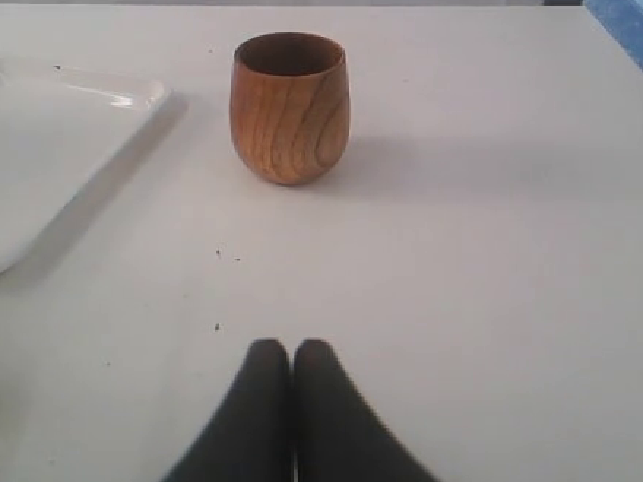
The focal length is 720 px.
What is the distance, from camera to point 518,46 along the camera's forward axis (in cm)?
65.9

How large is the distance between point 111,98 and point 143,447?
32.9cm

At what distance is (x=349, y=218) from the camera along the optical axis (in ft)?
1.426

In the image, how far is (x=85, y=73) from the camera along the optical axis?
1.825 ft

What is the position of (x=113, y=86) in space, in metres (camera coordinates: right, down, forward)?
(-0.162, -0.120, 0.550)

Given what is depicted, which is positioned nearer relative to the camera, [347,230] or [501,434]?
[501,434]

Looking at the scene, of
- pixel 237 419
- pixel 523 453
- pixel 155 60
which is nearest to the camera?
pixel 237 419

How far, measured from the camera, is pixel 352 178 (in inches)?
18.51

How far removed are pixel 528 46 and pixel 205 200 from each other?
367 millimetres

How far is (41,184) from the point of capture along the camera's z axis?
17.78 inches

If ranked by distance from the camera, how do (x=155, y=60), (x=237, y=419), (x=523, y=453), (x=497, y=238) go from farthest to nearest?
(x=155, y=60)
(x=497, y=238)
(x=523, y=453)
(x=237, y=419)

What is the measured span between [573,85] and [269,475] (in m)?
0.575

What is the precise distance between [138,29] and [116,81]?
0.143 meters

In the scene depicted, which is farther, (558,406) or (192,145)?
(192,145)

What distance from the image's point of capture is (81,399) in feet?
1.039

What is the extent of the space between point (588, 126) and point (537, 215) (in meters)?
0.133

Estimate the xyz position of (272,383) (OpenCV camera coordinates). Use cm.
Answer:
(-0.7, 2.0, 10.1)

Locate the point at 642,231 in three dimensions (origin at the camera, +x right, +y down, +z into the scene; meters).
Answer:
(0.185, -0.006, 0.435)

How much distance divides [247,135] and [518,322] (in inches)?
7.39

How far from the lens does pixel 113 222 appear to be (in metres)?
0.423

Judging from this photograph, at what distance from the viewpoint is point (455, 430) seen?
1.030 feet

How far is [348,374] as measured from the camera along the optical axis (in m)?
0.335

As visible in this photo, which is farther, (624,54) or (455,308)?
(624,54)
